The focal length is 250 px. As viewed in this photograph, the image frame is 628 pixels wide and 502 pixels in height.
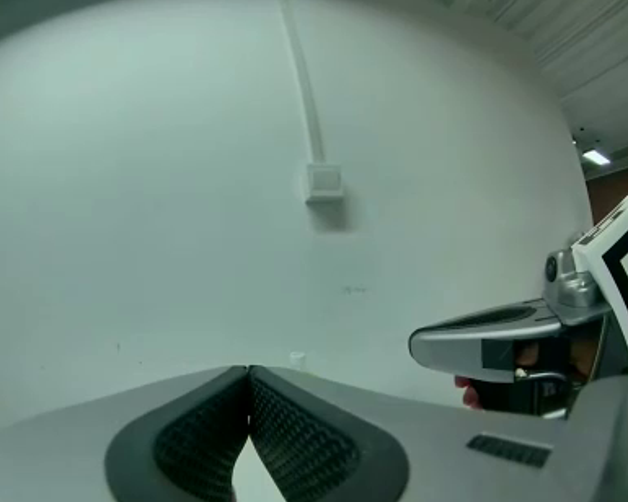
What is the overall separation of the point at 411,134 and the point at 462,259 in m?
0.415

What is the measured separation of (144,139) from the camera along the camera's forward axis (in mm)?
499

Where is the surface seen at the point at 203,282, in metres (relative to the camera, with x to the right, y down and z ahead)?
(-0.250, 0.075, 0.523)

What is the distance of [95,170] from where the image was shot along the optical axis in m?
0.451

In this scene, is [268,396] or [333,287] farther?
[333,287]

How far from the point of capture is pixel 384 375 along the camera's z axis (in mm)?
646

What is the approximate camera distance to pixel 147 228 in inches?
19.25

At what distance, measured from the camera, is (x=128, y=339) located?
1.484 ft

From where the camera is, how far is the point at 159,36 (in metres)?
0.526

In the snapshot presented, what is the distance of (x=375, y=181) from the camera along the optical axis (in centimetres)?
68.8

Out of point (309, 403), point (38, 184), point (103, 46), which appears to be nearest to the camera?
point (309, 403)

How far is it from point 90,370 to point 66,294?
206mm

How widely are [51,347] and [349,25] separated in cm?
141.0

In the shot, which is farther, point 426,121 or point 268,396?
point 426,121

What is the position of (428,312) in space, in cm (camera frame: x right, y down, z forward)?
(33.1, 17.2, 70.7)

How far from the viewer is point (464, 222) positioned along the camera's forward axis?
0.783 metres

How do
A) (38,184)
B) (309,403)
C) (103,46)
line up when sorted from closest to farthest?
1. (309,403)
2. (38,184)
3. (103,46)

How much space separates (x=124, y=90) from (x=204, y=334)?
718 millimetres

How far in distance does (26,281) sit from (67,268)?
0.484 feet

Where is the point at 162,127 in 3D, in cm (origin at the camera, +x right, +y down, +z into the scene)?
(-37.7, -32.7, 51.6)

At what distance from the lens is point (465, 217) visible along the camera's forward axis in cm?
78.7

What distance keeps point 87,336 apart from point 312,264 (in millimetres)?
590

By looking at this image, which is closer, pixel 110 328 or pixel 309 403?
pixel 309 403
